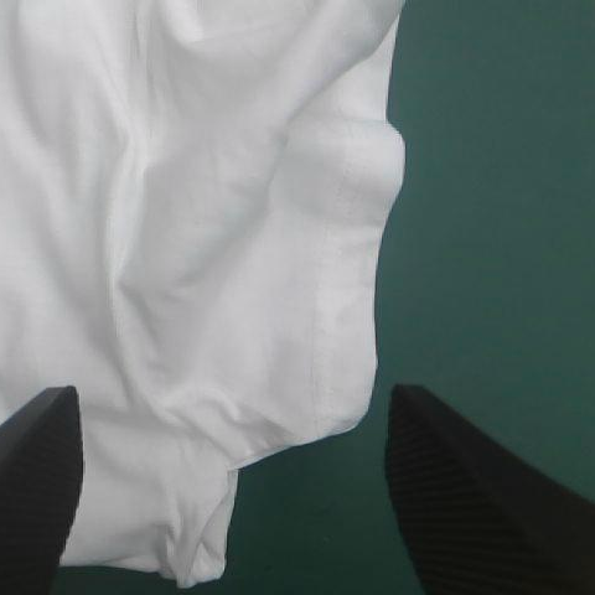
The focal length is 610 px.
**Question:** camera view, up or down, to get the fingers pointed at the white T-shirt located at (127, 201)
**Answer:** To aim directly at the white T-shirt, the end effector must shift, in its own camera frame, up.

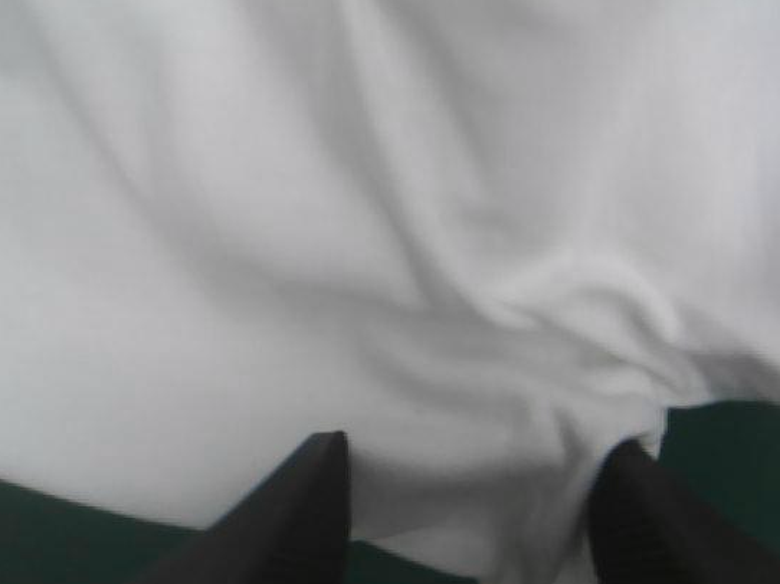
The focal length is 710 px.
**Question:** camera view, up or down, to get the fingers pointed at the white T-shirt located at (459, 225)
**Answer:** To aim directly at the white T-shirt, the end effector must shift, in its own camera frame, up.

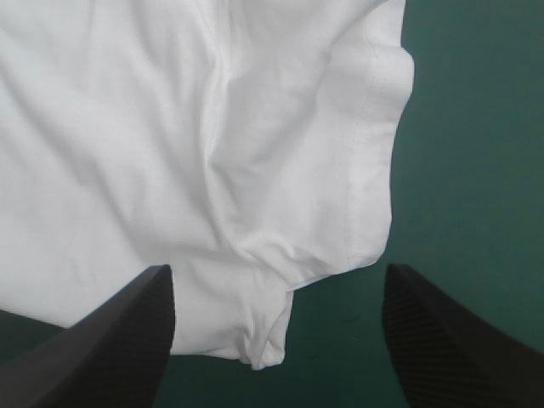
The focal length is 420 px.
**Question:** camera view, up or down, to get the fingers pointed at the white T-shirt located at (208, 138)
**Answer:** To aim directly at the white T-shirt, the end effector must shift, in its own camera frame, up.

